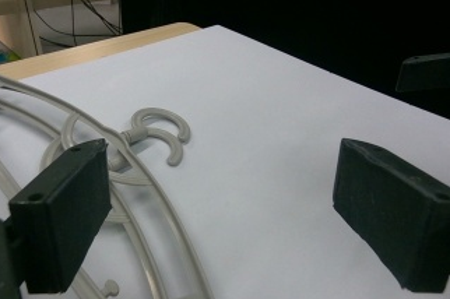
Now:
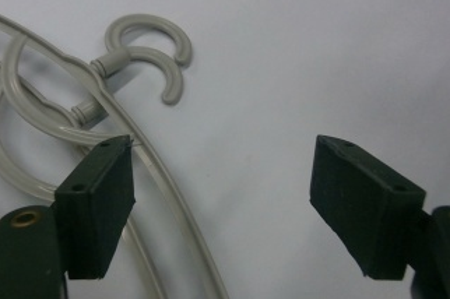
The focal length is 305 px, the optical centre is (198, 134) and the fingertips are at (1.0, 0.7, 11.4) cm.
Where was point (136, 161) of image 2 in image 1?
[148, 198]
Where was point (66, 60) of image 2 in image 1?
[104, 130]
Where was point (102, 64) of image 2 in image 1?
[129, 134]
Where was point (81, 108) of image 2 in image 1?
[112, 161]
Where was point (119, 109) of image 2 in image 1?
[139, 162]
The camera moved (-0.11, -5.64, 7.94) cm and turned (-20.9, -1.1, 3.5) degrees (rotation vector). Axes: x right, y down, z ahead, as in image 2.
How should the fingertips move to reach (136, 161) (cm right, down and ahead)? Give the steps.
Match in image 1: (148, 198)
Lens distortion: small
With the camera's turn undone = (148, 198) rotated by (20.9, 1.1, -3.5) degrees = (155, 88)
Parallax in y = 88 - 161 = -73 px
Pixels from centre = 88 - 134 = -46 px
Depth = (focal length × move down - pixels from centre × move ahead) / parallax = (305 × (-5.64) - (-46) × 7.94) / (-73) = (-1720.2 - (-365.24)) / (-73) = -1354.96 / (-73) = 18.6 cm
Right of the camera = (x - centre x) × depth / focal length = (136 - 198) × 18.6 / 305 = -3.8 cm
Down from the camera = (y - centre y) × depth / focal length = (161 - 134) × 18.6 / 305 = 1.6 cm
Offset = (right, down, depth) - fingertips = (-3.8, 1.6, 18.6) - (1.0, 0.7, 11.4) = (-4.8, 0.9, 7.2) cm
Between the fingers? no
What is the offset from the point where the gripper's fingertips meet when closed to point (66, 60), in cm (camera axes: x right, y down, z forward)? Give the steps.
Match in image 1: (104, 130)
Lens distortion: small
With the camera's turn undone = (104, 130) rotated by (20.9, 1.1, -3.5) degrees = (100, 20)
Parallax in y = 20 - 60 = -40 px
Pixels from centre = 20 - 134 = -114 px
Depth = (focal length × move down - pixels from centre × move ahead) / parallax = (305 × (-5.64) - (-114) × 7.94) / (-40) = (-1720.2 - (-905.16)) / (-40) = -815.04 / (-40) = 20.4 cm
Right of the camera = (x - centre x) × depth / focal length = (66 - 198) × 20.4 / 305 = -8.8 cm
Down from the camera = (y - centre y) × depth / focal length = (60 - 134) × 20.4 / 305 = -4.9 cm
Offset = (right, down, depth) - fingertips = (-8.8, -4.9, 20.4) - (1.0, 0.7, 11.4) = (-9.8, -5.6, 9.0) cm
Between the fingers? no
